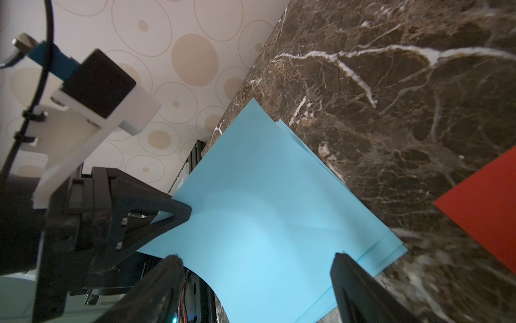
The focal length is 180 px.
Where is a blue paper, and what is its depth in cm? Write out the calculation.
Location: (276, 214)
Edges: (220, 302), (331, 172)
Apparent size = √((331 - 220)² + (302 - 172)²) = 171 px
Actual size ≈ 19.6 cm
Distance from the camera = focal length × actual size / apparent size = 180 × 19.6 / 171 = 20.6 cm
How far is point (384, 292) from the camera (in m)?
0.067
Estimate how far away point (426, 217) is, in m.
0.111
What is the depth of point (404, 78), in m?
0.146
